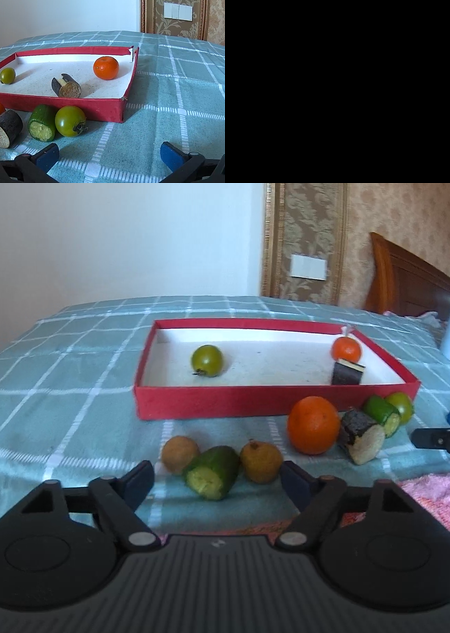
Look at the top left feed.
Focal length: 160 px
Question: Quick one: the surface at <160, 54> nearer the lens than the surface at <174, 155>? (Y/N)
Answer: N.

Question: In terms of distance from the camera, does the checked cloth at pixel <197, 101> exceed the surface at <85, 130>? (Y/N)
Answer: Y.

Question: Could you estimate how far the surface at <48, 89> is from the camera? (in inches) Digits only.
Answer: 10.0

